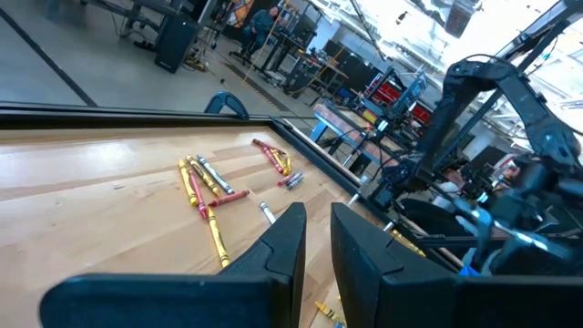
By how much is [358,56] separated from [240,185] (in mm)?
4461

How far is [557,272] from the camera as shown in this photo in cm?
43.5

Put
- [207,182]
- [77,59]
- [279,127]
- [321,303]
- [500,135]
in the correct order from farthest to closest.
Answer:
[500,135] > [77,59] > [279,127] > [207,182] > [321,303]

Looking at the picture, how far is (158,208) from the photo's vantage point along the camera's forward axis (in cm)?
33.6

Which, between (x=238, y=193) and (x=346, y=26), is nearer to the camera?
(x=238, y=193)

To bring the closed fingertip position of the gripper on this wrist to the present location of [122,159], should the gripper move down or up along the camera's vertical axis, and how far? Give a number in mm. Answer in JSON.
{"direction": "up", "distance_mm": 27}

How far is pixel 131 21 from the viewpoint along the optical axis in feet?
11.107

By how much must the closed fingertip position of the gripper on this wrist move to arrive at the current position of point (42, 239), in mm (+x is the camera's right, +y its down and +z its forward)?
(-212, 40, 125)

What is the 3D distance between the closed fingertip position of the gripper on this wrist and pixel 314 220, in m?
0.438

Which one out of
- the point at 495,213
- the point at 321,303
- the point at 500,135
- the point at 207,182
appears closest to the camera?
the point at 321,303

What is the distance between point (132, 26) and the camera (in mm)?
3425

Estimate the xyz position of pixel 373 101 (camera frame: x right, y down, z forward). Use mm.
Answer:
(831, -677, 3080)

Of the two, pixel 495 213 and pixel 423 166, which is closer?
pixel 495 213

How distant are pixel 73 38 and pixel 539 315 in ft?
11.259

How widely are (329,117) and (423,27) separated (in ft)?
11.122

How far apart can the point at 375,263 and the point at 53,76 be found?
2.594 metres

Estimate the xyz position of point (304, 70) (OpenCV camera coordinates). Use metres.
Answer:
(0.174, -1.487, 4.577)

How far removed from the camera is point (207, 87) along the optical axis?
3627 millimetres

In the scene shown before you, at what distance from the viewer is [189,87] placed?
3261 mm

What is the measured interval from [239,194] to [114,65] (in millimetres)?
2829

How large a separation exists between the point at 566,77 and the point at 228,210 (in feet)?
16.643

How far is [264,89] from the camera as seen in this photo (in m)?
4.248

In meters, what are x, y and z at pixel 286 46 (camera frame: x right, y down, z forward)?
(-0.107, -1.843, 4.505)

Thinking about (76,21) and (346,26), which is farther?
(346,26)

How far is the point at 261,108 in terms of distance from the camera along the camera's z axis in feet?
11.968

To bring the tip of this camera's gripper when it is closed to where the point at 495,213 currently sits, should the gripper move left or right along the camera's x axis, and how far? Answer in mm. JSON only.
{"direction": "right", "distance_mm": 331}

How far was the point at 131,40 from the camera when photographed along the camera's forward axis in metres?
3.415
